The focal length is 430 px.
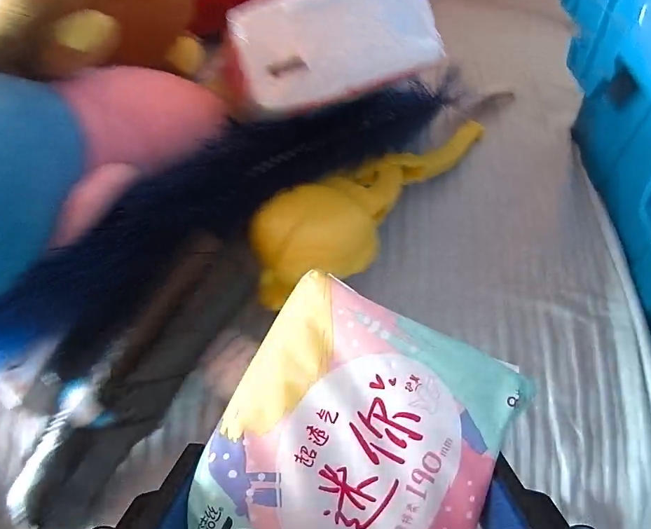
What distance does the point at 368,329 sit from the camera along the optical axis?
0.109 meters

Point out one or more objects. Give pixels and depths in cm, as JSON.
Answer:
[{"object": "small pastel Kotex pack", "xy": [352, 460], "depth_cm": 9.3}]

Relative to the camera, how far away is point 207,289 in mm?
164

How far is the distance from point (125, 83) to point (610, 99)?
9.38 inches

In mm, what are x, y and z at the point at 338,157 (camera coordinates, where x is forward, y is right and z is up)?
(213, 6, 54)

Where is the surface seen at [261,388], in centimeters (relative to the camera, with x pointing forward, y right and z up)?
(10.2, -1.6, -3.0)

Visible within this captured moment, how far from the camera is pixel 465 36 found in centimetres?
37.6

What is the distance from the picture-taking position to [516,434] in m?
0.184

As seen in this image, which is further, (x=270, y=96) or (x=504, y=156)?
(x=504, y=156)

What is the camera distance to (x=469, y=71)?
0.338 m

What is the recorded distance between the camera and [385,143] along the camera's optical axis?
23.5cm

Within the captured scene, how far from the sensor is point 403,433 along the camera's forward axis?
0.096m

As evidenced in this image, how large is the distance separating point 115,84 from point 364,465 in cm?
18.4

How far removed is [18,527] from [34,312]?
0.119 meters

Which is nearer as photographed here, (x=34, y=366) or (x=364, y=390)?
(x=364, y=390)

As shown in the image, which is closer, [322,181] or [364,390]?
[364,390]

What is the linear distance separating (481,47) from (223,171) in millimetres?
316

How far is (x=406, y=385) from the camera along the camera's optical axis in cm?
10.2
